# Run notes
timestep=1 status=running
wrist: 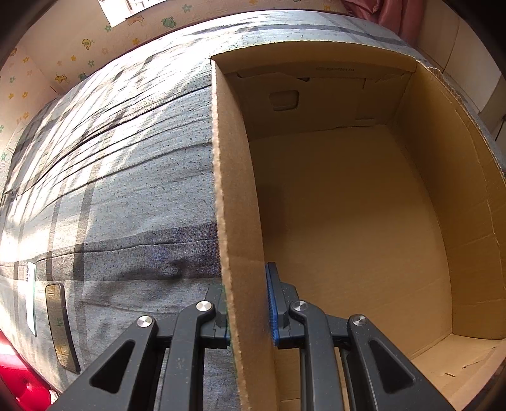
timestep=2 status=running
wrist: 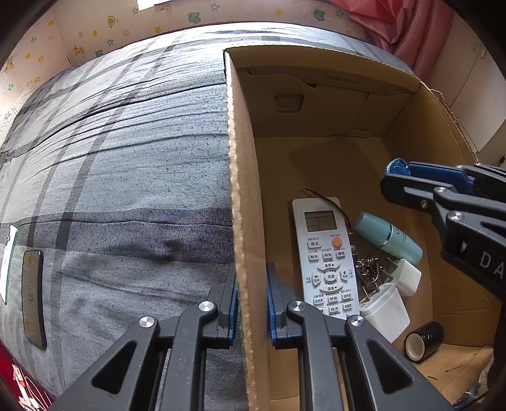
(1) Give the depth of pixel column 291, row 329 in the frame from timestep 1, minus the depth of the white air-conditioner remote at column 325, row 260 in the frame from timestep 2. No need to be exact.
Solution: -3 inches
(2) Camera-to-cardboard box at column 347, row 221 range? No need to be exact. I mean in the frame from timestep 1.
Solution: 7 inches
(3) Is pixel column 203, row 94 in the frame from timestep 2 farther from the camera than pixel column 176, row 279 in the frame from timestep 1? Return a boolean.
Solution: true
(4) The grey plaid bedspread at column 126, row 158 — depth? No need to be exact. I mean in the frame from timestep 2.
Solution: 9 inches
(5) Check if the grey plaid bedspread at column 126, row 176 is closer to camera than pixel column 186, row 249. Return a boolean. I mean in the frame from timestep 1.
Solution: false
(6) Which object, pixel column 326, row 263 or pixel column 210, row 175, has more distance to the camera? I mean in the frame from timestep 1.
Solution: pixel column 210, row 175
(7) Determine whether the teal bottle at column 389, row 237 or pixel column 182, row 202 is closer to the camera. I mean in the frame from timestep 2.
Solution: the teal bottle at column 389, row 237
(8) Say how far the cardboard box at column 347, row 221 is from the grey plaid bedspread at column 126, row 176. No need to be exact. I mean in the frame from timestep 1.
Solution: 11 inches
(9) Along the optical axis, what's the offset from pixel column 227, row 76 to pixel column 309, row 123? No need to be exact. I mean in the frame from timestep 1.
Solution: 3 inches
